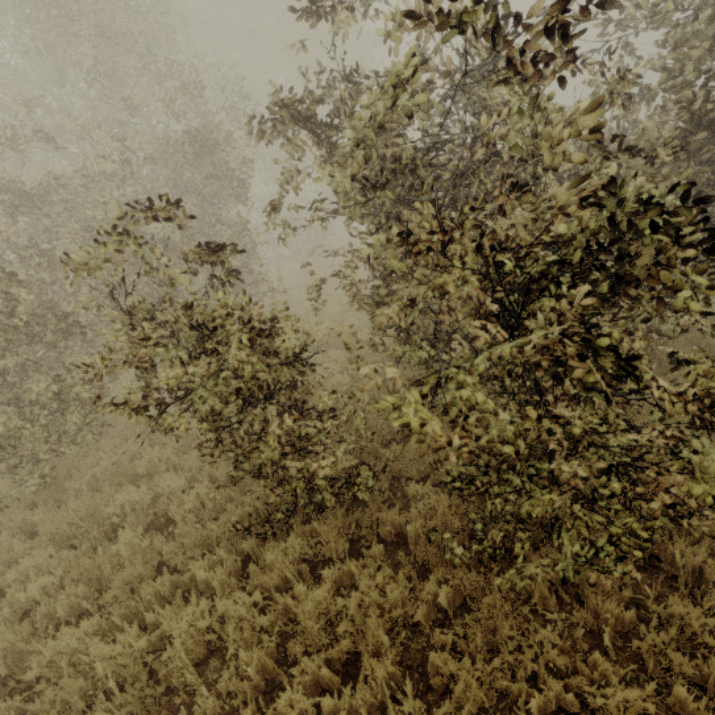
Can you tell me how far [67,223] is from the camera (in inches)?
322

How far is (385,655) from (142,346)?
330 centimetres

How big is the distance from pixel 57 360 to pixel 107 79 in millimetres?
6761

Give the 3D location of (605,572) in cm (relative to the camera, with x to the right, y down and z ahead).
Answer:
(161, 141, 274)

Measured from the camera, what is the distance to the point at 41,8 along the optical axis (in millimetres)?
8905

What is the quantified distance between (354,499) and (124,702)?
3.19m

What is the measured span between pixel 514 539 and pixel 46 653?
462cm

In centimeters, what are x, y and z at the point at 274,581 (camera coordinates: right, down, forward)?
(-90, 243, 445)

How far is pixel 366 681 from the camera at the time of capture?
3621 millimetres

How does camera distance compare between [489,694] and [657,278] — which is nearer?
[657,278]

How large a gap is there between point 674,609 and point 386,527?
106 inches

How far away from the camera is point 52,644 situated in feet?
12.5

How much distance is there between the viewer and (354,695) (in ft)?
10.6

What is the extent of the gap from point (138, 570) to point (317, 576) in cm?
201

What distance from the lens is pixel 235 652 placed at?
4060 mm

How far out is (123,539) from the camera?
16.9 ft

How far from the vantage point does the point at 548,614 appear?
383cm

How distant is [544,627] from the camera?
3791mm

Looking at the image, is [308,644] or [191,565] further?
[191,565]

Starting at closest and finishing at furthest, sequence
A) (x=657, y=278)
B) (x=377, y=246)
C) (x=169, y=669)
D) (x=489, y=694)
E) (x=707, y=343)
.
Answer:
(x=657, y=278), (x=377, y=246), (x=489, y=694), (x=169, y=669), (x=707, y=343)

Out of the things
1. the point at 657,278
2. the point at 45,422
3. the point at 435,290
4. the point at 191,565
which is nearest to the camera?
the point at 657,278

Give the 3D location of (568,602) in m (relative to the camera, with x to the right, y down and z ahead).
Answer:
(1.96, 2.30, 3.90)

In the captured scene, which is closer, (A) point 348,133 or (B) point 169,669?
(A) point 348,133
